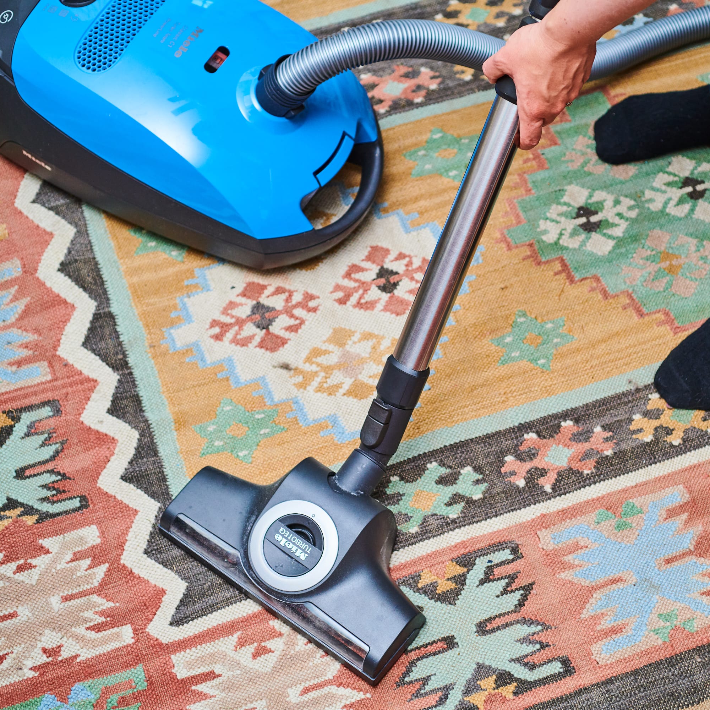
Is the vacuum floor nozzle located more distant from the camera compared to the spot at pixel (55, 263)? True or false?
false
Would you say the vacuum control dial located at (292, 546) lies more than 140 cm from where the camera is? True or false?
false
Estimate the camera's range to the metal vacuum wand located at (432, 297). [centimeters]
109 cm
